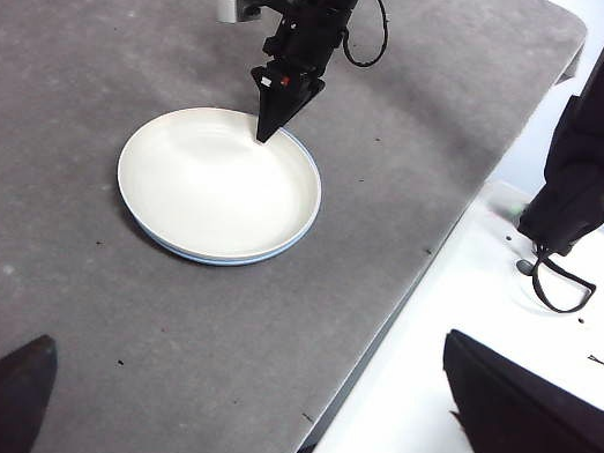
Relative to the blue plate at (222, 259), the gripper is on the right.
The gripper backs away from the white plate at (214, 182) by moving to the right.
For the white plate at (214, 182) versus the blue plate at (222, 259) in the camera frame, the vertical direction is up.
